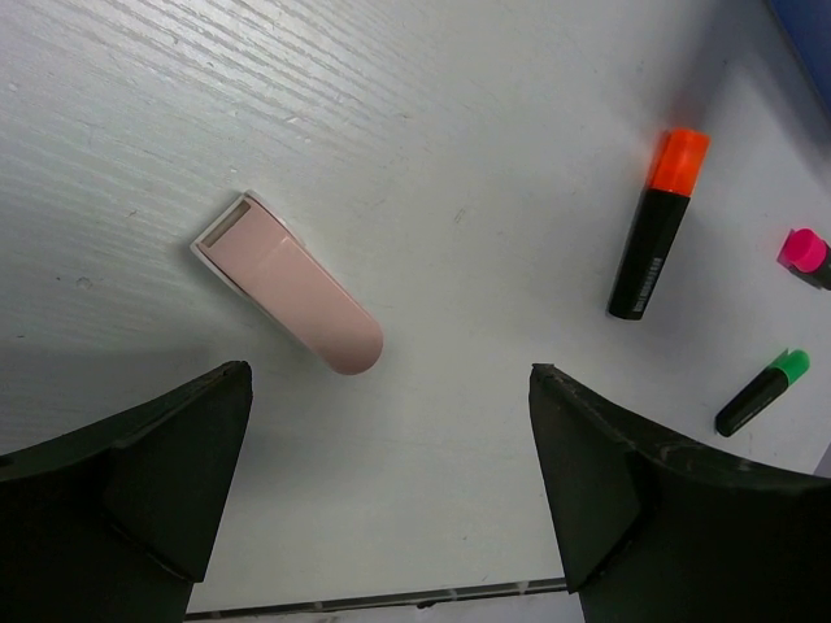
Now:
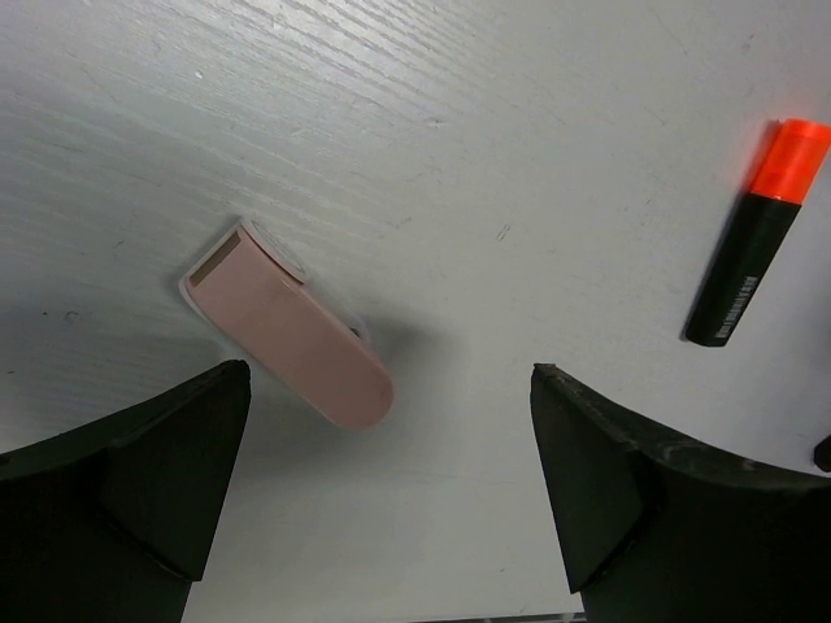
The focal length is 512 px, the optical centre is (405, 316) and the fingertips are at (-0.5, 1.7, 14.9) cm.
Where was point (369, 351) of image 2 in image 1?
[362, 307]
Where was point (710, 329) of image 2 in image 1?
[629, 304]
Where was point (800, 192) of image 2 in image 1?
[689, 187]
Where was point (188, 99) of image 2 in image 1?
[200, 87]
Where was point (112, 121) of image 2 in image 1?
[132, 102]
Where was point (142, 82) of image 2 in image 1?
[160, 70]
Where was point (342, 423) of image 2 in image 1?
[340, 370]
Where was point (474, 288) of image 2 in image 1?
[437, 264]
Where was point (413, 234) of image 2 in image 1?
[386, 214]
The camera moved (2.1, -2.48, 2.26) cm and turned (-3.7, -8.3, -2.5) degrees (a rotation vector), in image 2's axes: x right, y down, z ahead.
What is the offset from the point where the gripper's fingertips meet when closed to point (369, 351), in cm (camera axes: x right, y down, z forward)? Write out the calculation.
Same point in image 1: (362, 307)
Lens distortion: small
With the camera's turn undone = (362, 307) rotated by (3.7, 8.3, 2.5) degrees = (437, 274)
Disparity in y = 274 - 351 = -77 px
Pixels from centre = 274 - 316 = -42 px
Depth = (focal length * move down - pixels from centre * move ahead) / disparity = (512 * (-2.48) - (-42) * 2.26) / (-77) = (-1269.76 - (-94.92)) / (-77) = -1174.84 / (-77) = 15.3 cm
Right of the camera = (x - centre x) * depth / focal length = (369 - 405) * 15.3 / 512 = -1.1 cm
Down from the camera = (y - centre y) * depth / focal length = (351 - 316) * 15.3 / 512 = 1.0 cm
From the fingertips = (right, down, depth) - fingertips = (-1.1, 1.0, 15.3) - (-0.5, 1.7, 14.9) = (-0.6, -0.7, 0.4) cm
Is that point where the fingertips would close? maybe
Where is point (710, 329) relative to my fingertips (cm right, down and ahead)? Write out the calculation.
Same point in image 1: (629, 304)
Lens distortion: small
With the camera's turn undone = (629, 304) rotated by (3.7, 8.3, 2.5) degrees = (726, 281)
Disparity in y = 281 - 329 = -48 px
Pixels from centre = 281 - 316 = -35 px
Depth = (focal length * move down - pixels from centre * move ahead) / disparity = (512 * (-2.48) - (-35) * 2.26) / (-48) = (-1269.76 - (-79.1)) / (-48) = -1190.66 / (-48) = 24.8 cm
Right of the camera: about 15.0 cm
Down from the camera: about 0.6 cm
From the fingertips = (right, down, depth) - fingertips = (15.0, 0.6, 24.8) - (-0.5, 1.7, 14.9) = (15.5, -1.1, 9.9) cm
Is that point where the fingertips would close? no
